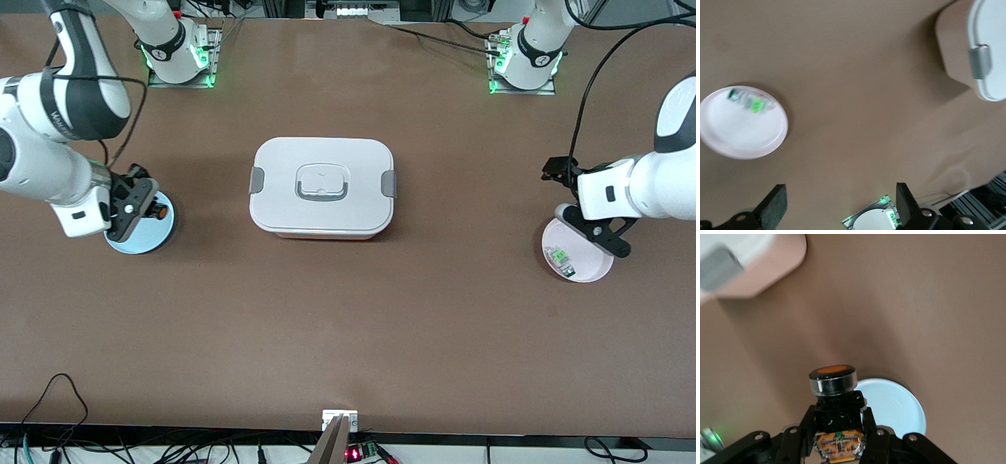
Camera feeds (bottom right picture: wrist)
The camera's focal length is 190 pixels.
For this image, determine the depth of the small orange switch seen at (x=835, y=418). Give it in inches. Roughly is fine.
5 inches

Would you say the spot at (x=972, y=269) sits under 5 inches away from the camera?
no

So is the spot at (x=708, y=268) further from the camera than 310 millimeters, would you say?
no

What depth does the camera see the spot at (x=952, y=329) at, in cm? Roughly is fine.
33 centimeters

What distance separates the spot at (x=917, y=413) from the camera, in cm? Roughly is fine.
37 centimeters

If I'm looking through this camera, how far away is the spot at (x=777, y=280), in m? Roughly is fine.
0.38 meters

